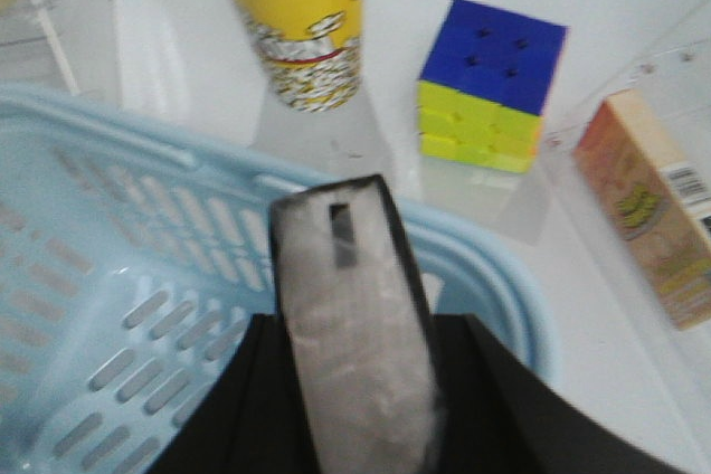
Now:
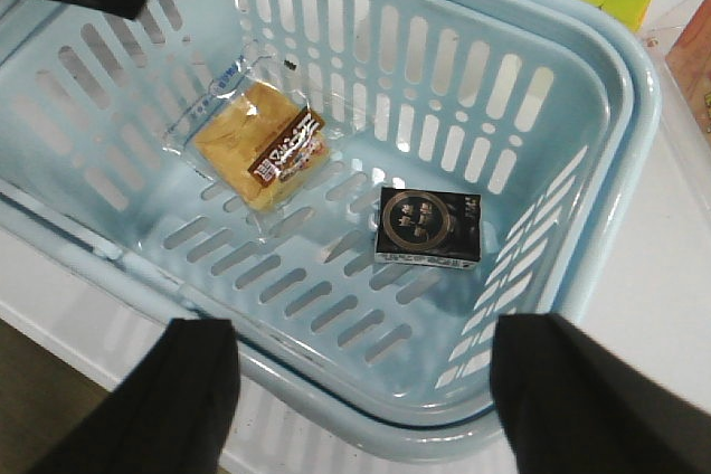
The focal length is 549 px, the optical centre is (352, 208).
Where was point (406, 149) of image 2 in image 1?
hidden
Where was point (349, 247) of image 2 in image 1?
hidden
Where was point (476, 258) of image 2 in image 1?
hidden
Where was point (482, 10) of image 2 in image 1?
hidden
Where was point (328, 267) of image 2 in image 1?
hidden
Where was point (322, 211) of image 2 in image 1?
hidden
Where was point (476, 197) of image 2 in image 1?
hidden
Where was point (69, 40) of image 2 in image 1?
out of view
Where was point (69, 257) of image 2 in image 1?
out of view
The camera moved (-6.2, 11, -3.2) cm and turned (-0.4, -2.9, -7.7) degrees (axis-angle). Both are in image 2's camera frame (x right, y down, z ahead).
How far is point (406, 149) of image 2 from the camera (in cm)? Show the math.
Same point in image 1: hidden, so can't triangulate
Estimated depth ≈ 42.4 cm
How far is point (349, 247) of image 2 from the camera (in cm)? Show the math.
Same point in image 1: hidden, so can't triangulate
Estimated depth ≈ 41.7 cm
